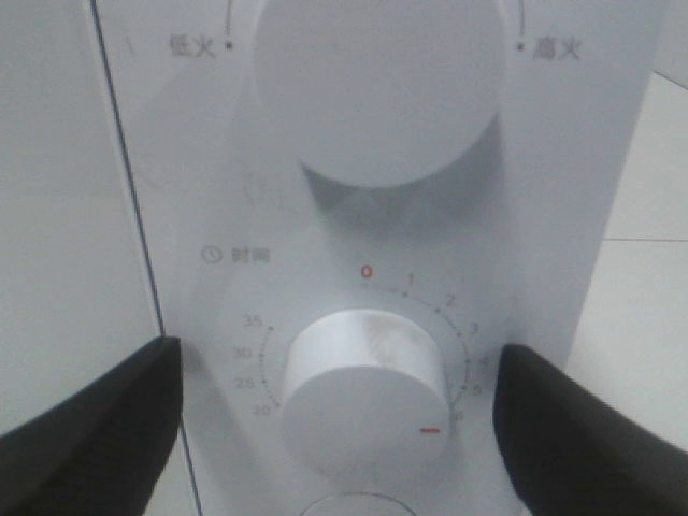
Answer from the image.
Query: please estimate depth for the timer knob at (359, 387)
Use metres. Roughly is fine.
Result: 0.11 metres
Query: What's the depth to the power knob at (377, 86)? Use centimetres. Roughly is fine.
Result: 8 centimetres
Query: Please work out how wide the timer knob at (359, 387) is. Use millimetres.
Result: 34 millimetres
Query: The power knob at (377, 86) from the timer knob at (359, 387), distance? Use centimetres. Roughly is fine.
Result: 6 centimetres
